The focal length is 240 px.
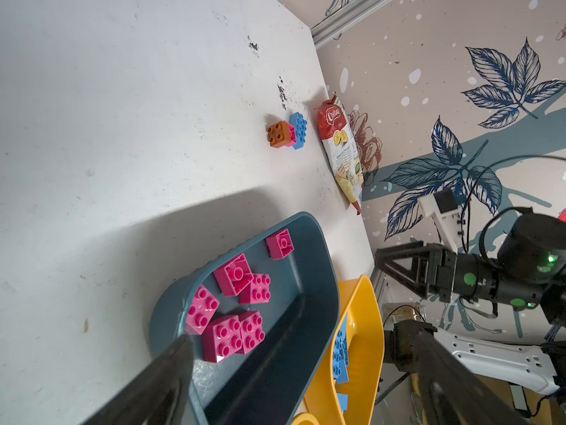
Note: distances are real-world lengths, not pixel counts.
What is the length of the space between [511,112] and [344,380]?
668 mm

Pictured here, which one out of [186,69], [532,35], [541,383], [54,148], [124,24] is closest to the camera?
[54,148]

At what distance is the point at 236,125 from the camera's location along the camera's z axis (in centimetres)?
34.9

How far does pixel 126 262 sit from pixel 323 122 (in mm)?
463

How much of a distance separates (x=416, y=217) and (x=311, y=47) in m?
0.562

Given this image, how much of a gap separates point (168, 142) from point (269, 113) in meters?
0.211

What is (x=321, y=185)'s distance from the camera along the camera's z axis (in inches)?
21.29

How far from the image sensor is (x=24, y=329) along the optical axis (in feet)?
0.530

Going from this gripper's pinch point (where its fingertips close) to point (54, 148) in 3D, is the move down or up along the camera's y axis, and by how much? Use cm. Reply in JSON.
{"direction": "up", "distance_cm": 9.2}

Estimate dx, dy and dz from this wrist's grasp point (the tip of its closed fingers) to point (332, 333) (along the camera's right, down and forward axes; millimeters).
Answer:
(61, 104, 228)

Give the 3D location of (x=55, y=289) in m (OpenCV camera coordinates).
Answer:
(-0.151, 0.048, 0.175)

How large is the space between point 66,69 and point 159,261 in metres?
0.161

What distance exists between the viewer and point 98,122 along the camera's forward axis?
0.213 metres

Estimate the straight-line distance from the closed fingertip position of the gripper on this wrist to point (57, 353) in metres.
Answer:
0.174

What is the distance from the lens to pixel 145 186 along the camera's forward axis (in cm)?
23.3

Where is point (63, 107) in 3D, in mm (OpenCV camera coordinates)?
(-166, -75, 196)

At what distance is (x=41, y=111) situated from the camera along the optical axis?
18.6 cm

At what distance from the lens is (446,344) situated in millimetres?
453

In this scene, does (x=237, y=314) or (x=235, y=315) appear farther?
(x=237, y=314)

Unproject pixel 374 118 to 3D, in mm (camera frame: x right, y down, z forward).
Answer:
(280, -269, 701)

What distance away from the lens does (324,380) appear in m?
0.306

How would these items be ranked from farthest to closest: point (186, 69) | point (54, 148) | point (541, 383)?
point (541, 383), point (186, 69), point (54, 148)

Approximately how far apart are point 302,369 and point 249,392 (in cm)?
6.1

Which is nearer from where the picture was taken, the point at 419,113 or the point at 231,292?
the point at 231,292

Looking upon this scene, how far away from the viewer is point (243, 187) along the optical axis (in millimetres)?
336

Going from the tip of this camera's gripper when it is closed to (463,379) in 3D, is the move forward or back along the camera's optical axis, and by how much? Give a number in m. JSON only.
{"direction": "back", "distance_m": 0.029}

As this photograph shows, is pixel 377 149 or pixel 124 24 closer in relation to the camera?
pixel 124 24
